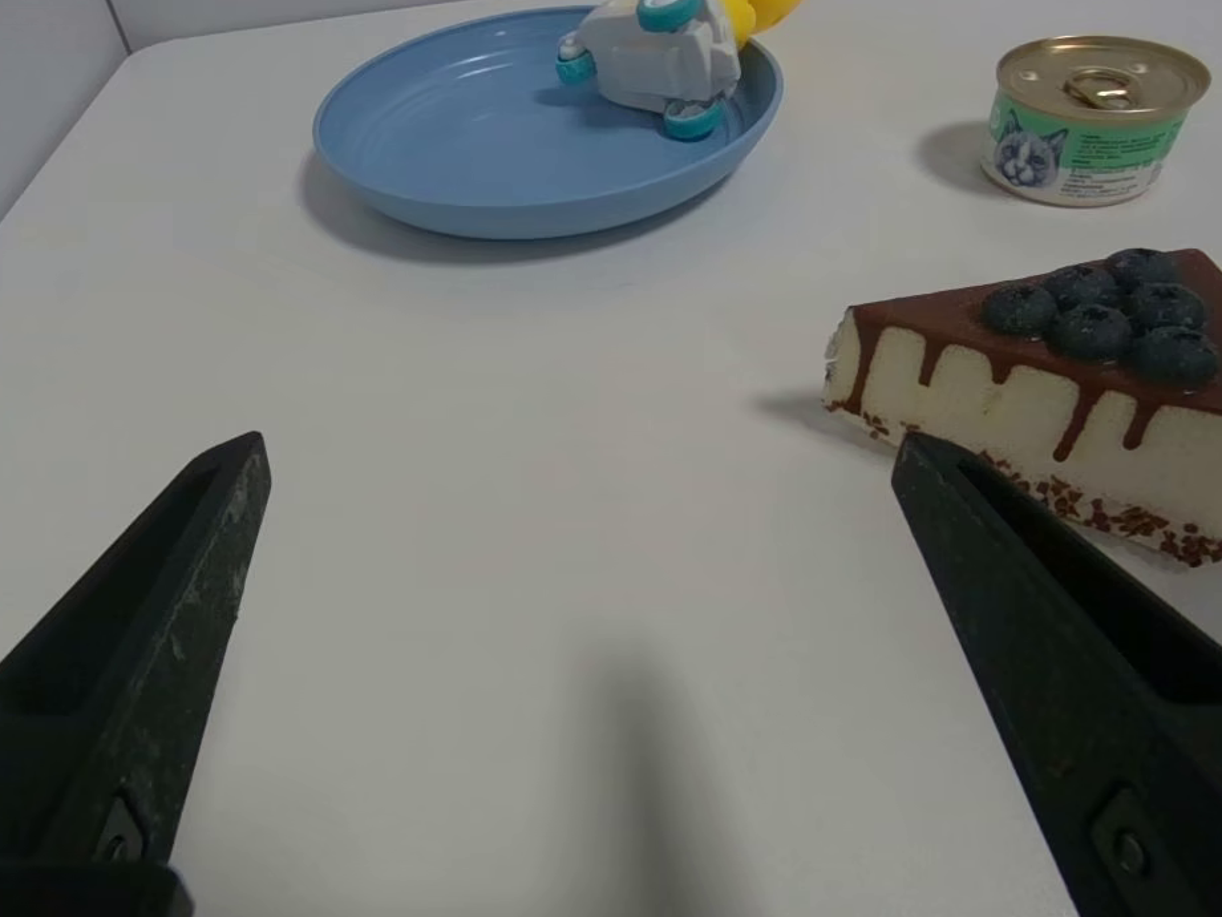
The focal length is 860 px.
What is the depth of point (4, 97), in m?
0.42
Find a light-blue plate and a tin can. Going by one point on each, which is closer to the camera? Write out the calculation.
Light-blue plate: pixel (492, 154), depth ≈ 37.9 cm
Tin can: pixel (1100, 95), depth ≈ 29.3 cm
Comparison: 29.3 < 37.9
Closer: tin can
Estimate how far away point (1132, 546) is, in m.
0.20
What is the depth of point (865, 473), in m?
0.23
